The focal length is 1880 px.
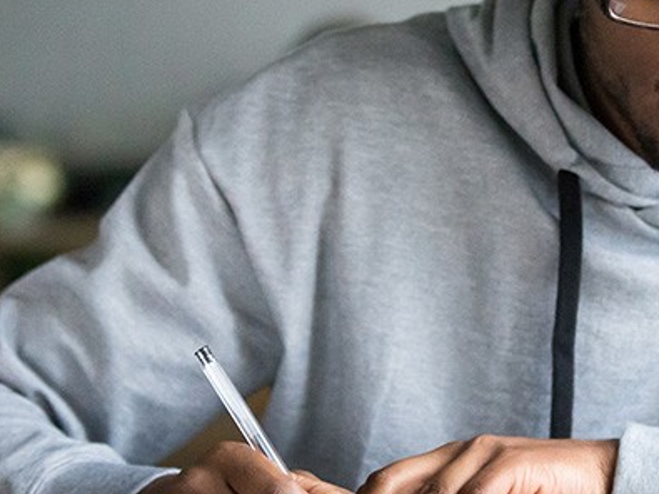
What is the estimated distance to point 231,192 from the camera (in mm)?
1448

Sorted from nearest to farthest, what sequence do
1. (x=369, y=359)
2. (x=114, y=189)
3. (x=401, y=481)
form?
(x=401, y=481) < (x=369, y=359) < (x=114, y=189)

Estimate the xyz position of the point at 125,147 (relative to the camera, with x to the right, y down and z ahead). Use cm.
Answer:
(-53, -26, 502)

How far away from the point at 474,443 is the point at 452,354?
36 cm

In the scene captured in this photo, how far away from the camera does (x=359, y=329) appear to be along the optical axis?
1.42m

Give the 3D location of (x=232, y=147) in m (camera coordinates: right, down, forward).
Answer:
(-0.07, -0.08, 1.47)

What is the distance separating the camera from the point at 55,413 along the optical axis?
1.42m

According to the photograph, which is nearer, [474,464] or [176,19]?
[474,464]

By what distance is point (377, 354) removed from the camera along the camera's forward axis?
142cm

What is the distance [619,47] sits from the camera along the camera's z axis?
1.36 meters

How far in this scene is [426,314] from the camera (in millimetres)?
1425

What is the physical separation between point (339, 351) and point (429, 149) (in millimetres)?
171

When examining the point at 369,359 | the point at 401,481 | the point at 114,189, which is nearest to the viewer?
the point at 401,481

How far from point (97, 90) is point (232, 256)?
3828 millimetres

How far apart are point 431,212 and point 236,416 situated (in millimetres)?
383

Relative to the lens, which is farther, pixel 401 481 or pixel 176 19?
pixel 176 19

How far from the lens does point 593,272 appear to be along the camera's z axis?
4.57 feet

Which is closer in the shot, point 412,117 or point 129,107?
point 412,117

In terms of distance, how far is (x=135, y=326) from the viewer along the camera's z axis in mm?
1442

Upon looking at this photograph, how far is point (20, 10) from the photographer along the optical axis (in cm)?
526

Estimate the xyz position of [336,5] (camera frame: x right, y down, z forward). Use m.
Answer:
(0.02, -0.66, 5.13)

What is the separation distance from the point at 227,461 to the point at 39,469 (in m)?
0.22

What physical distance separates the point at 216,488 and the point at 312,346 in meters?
0.42
